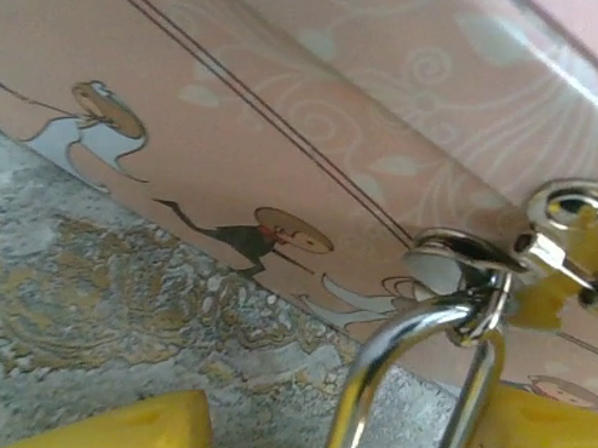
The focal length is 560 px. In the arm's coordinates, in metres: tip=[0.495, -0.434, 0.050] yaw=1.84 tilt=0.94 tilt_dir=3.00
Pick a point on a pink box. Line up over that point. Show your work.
Pink box: pixel (294, 79)
Going straight down, the gripper lands at: (289, 420)
Offset right in the image ≈ -0.029 m
Offset up in the image ≈ 0.031 m
Image right, in the arm's axes = (cos(yaw), sin(yaw)) = (cos(1.84), sin(1.84)) = (-0.266, 0.964)
Image up, in the arm's axes = (-sin(yaw), cos(yaw)) = (-0.964, -0.266)
Move = offset right * image right + offset up * image up = -0.029 * (-0.266, 0.964) + 0.031 * (-0.964, -0.266) = (-0.022, -0.036) m
Goal = tip + move = (0.495, -0.434) + (-0.022, -0.036) = (0.473, -0.470) m
Distance to move = sqrt((-0.022)^2 + (-0.036)^2) = 0.042 m
Lined up before moving (within 0.02 m)? 0.042 >= 0.02, so no
